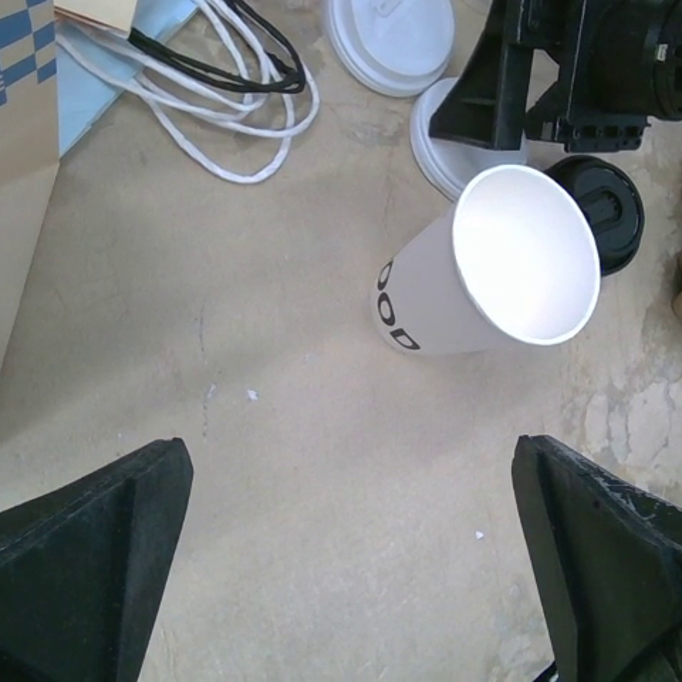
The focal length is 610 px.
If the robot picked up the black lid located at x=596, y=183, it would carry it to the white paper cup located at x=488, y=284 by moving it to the left in the frame.
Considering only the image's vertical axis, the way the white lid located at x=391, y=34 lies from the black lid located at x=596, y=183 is up.
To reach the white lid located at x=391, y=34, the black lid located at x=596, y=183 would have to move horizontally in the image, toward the left.
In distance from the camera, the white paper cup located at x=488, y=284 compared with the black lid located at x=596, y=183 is closer.
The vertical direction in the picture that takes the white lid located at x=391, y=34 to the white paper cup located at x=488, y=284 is down.
